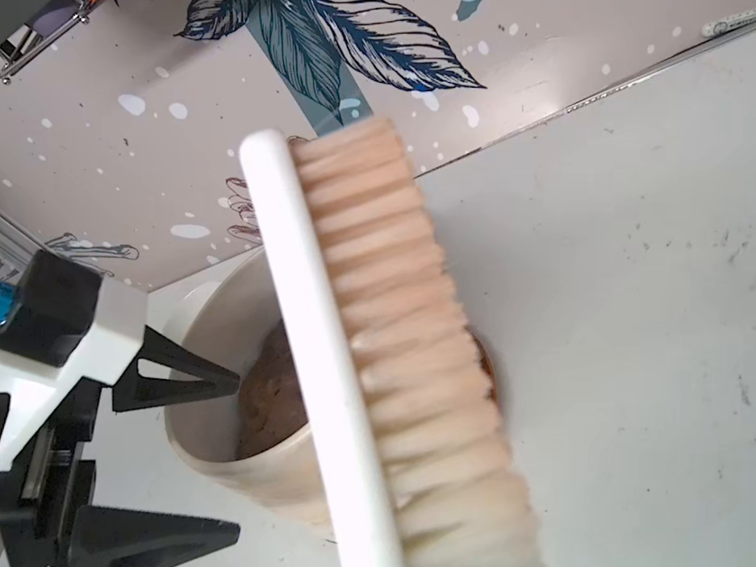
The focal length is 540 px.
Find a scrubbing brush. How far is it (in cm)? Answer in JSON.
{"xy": [427, 494], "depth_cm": 8.7}
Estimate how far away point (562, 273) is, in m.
0.514
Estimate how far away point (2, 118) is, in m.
0.751
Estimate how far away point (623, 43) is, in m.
0.634
